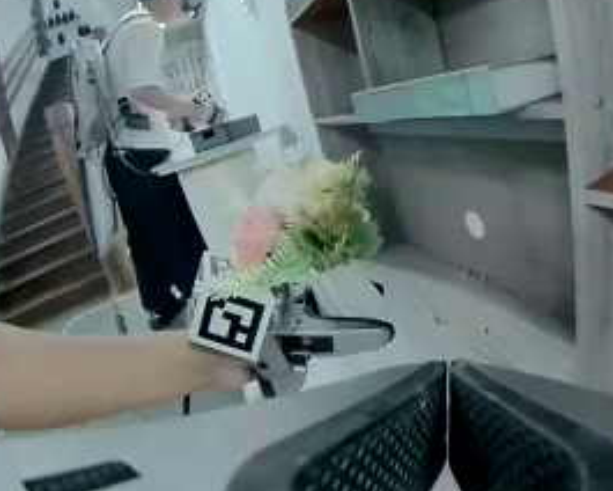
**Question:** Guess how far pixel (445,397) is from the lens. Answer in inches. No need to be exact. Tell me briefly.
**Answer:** The distance from the camera to pixel (445,397) is 4 in.

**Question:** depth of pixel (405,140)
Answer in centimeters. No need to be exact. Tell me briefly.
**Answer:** Looking through the camera, pixel (405,140) is about 60 cm away.

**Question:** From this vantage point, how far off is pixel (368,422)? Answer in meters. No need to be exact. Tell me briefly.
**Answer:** The camera is separated from pixel (368,422) by 0.08 m.

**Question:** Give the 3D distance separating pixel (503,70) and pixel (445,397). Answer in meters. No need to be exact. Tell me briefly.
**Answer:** From pixel (503,70) to pixel (445,397) it is 0.20 m.

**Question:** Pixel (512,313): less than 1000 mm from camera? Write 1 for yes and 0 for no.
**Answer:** 1

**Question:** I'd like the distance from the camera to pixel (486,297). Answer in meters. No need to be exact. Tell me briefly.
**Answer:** From the viewpoint of this photo, pixel (486,297) is 0.51 m away.

